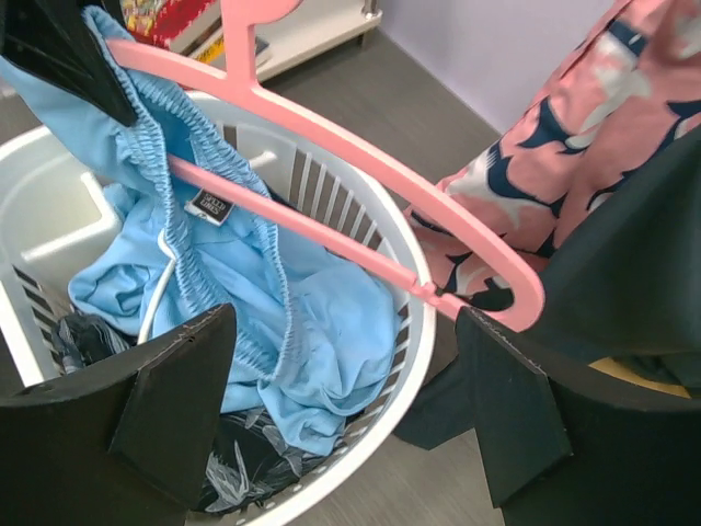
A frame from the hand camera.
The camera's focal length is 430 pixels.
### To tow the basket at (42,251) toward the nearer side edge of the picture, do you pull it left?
yes

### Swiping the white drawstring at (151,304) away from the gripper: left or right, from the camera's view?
left

